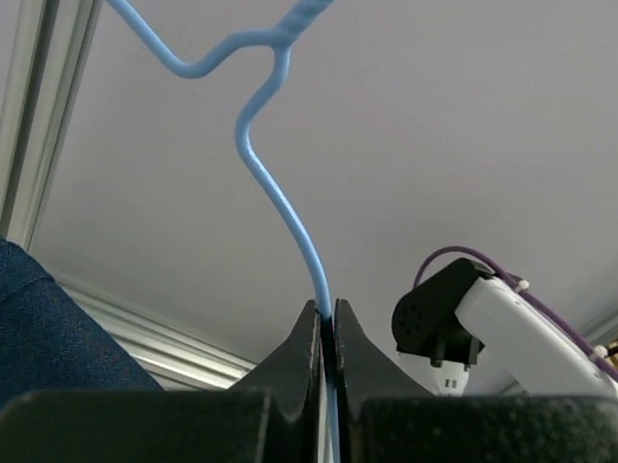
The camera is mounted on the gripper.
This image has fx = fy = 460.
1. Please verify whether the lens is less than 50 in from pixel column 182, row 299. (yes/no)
Yes
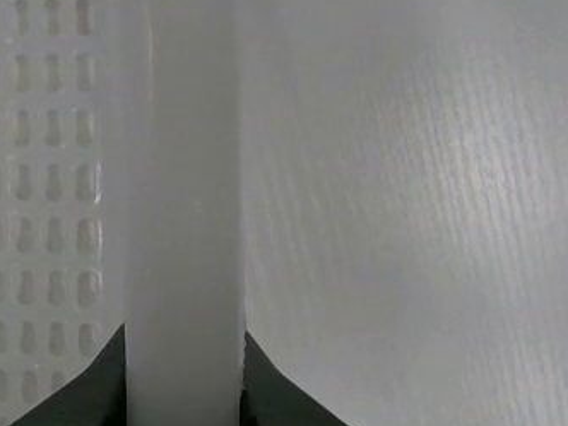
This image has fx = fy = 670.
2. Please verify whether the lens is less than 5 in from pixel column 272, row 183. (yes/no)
No
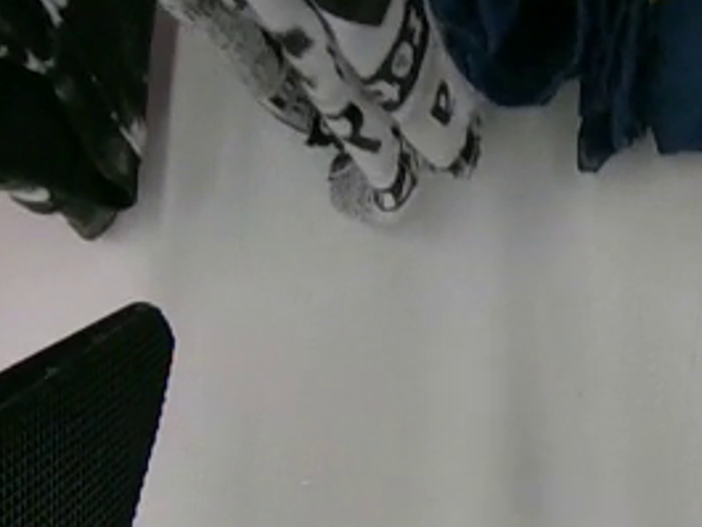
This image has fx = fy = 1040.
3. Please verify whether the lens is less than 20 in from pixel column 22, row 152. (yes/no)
Yes
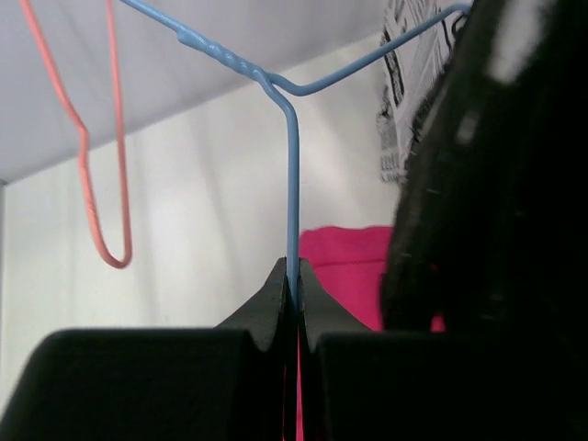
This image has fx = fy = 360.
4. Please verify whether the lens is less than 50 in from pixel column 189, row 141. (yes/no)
Yes
